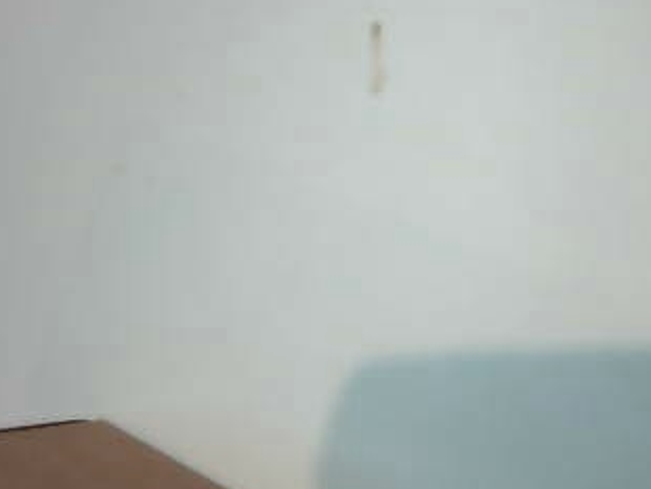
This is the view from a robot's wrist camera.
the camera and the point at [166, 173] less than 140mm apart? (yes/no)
No
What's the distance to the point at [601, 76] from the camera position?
156mm or so.
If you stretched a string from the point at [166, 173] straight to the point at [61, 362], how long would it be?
About 46mm, straight-line.
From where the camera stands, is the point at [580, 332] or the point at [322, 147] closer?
I'd say the point at [580, 332].
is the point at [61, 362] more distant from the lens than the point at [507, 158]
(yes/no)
Yes
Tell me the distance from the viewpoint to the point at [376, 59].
The point at [376, 59] sits about 177mm away.
